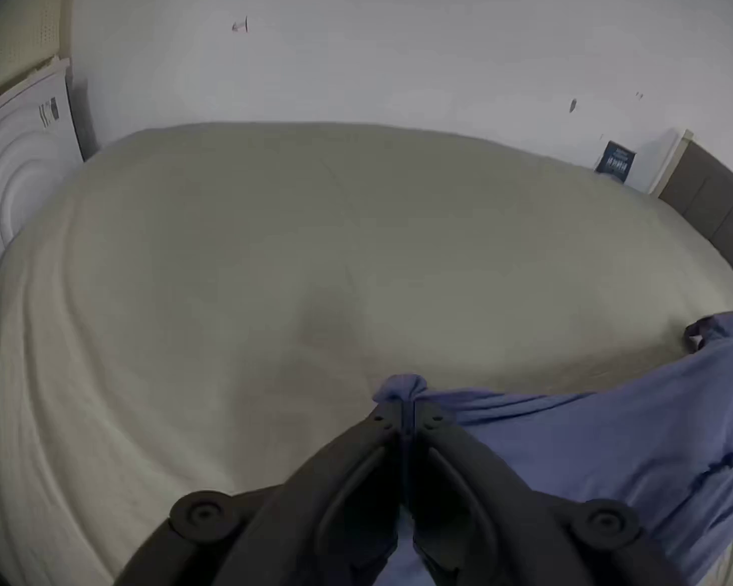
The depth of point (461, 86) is 601 millimeters.
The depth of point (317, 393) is 208 millimeters.
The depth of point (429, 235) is 343 millimeters.
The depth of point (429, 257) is 316 millimeters.
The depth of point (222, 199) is 368 millimeters.
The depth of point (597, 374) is 222 millimeters.
